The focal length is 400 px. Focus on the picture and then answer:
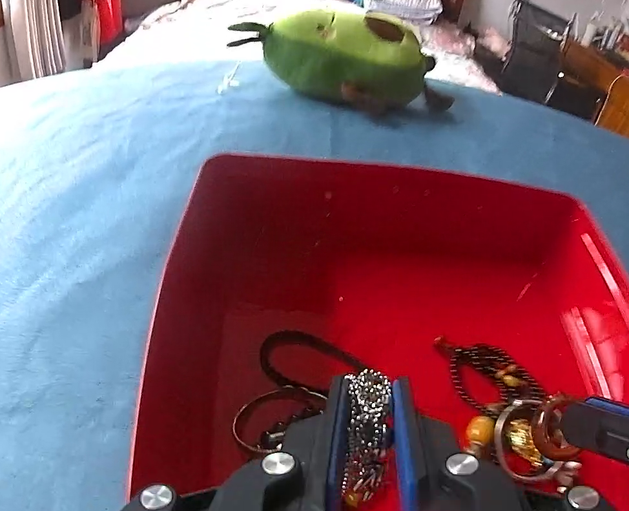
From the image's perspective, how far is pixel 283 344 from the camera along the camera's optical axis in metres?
0.221

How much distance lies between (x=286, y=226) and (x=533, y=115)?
465 millimetres

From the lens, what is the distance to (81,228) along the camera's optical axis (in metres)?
0.269

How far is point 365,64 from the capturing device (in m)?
0.380

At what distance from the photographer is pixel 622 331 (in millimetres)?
185

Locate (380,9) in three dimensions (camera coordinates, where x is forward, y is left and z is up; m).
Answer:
(1.858, -0.311, 1.361)

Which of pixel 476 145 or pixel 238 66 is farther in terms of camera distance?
pixel 238 66

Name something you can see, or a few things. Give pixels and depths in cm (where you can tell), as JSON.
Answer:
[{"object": "blue-covered counter", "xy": [13, 271]}, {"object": "green avocado plush", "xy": [342, 57], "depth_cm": 37.8}]

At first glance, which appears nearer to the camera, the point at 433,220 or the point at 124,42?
the point at 433,220

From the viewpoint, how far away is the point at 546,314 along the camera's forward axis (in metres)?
0.251

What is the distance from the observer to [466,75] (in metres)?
1.590

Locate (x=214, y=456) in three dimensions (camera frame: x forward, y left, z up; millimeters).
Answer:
(173, 52, -96)

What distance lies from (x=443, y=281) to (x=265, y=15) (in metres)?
2.016

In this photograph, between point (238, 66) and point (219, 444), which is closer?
point (219, 444)

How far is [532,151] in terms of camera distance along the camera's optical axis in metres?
0.420

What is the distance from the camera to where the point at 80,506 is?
0.143 m

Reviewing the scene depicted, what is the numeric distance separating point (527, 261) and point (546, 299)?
34 mm

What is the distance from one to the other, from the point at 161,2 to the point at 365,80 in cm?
245.8
